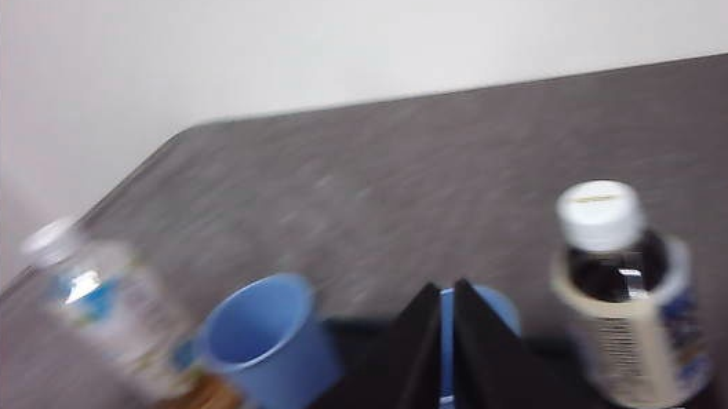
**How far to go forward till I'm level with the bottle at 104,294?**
10.7 in

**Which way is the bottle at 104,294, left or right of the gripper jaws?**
left

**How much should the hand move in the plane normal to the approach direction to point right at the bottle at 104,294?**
left: 9.5 in, down: 7.1 in

